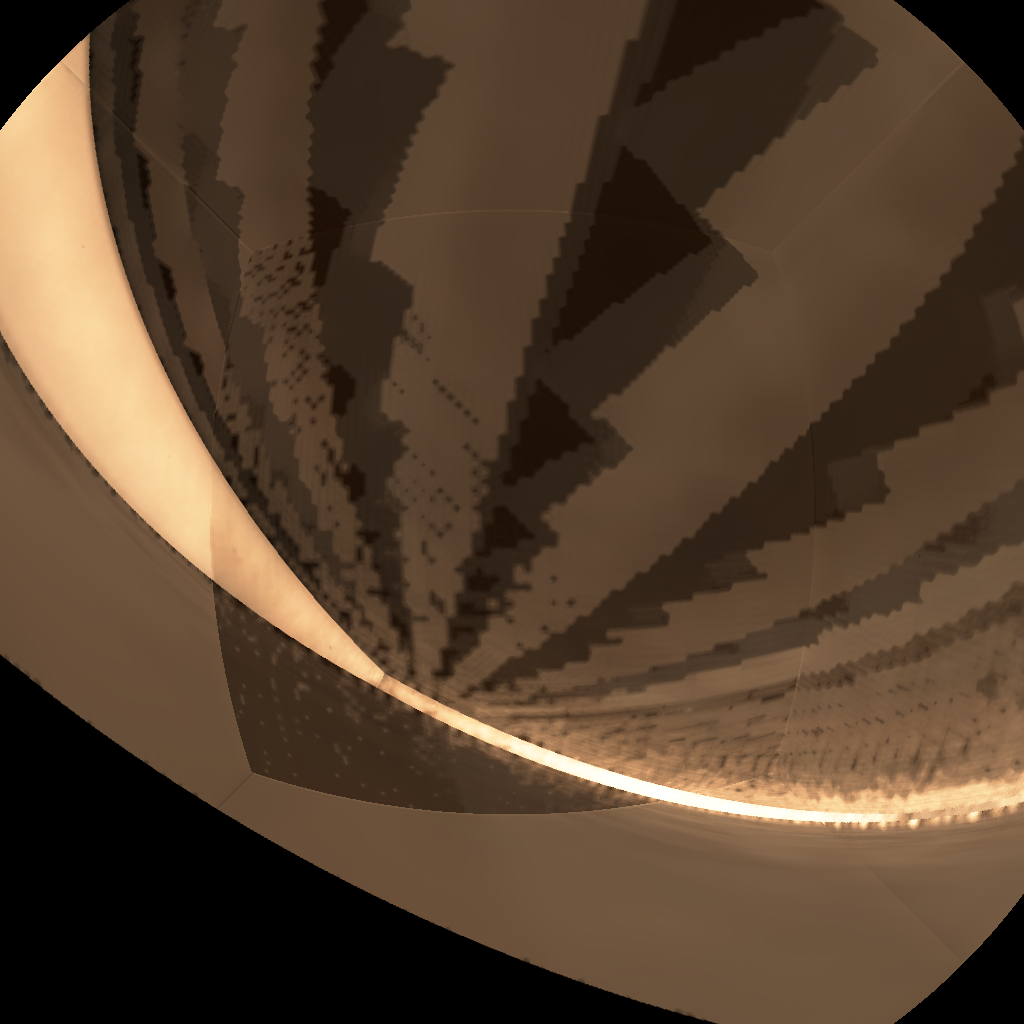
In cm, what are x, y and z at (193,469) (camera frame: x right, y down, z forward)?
(-26.1, -3.5, 23.9)

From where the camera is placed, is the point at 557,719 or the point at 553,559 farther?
the point at 557,719

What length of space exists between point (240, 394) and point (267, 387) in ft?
0.108

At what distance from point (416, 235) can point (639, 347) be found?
0.052 meters

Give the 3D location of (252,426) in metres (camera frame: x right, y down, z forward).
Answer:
(-0.140, -0.046, 0.171)

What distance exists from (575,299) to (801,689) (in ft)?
0.710

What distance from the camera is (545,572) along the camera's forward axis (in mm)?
157

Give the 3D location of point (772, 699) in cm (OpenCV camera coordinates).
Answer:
(15.6, 11.2, 17.4)

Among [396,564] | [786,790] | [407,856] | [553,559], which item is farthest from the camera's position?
[786,790]

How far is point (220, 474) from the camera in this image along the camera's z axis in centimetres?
27.5

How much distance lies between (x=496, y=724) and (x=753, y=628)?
1377 millimetres

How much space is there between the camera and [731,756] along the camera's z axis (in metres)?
0.357

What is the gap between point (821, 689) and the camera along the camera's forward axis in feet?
0.469

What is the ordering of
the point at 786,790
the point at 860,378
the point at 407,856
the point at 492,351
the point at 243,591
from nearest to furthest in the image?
the point at 407,856 < the point at 860,378 < the point at 492,351 < the point at 243,591 < the point at 786,790

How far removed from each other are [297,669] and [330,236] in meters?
0.121

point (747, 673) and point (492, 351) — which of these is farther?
point (747, 673)

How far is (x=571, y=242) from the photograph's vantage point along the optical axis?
57 millimetres

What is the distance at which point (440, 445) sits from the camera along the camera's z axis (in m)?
0.120

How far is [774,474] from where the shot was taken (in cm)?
7.5

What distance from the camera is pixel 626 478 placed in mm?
98

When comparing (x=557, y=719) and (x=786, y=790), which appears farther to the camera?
(x=786, y=790)

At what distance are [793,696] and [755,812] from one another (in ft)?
8.800

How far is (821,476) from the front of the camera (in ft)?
0.224
